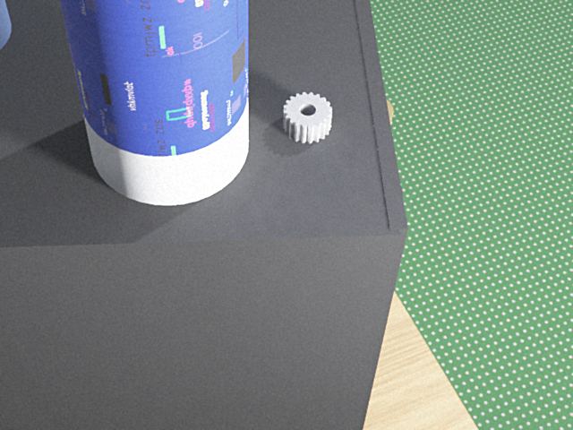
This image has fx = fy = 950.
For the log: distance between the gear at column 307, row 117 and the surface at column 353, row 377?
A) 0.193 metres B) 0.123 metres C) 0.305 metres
A

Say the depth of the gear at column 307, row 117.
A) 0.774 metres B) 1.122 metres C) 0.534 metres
C

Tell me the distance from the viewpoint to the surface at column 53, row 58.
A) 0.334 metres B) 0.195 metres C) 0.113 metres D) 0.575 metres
D

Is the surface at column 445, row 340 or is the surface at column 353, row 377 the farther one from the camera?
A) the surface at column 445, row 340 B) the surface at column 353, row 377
A

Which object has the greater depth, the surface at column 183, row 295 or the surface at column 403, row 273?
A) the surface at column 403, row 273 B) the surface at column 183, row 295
A

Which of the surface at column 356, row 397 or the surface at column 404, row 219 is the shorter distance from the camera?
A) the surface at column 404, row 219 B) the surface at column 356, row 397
A

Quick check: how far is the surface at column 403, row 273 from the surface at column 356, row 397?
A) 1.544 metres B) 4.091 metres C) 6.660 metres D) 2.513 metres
A

